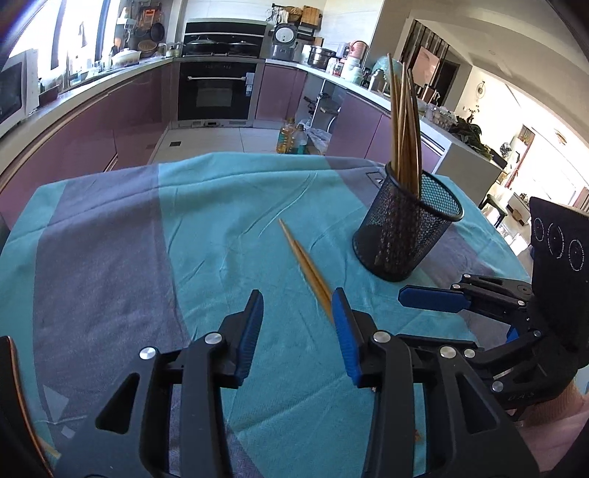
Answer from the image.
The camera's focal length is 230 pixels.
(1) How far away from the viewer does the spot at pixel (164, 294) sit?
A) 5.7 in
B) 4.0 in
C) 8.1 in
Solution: A)
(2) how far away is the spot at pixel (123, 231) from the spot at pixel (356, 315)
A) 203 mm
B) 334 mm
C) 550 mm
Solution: A)
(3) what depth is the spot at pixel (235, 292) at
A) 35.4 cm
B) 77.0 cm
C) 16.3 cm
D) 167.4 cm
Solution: C)
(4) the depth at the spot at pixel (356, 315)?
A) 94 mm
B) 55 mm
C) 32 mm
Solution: A)
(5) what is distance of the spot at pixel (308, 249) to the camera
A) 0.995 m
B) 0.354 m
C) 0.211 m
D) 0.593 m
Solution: C)
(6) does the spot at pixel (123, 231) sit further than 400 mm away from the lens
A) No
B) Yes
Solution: A)
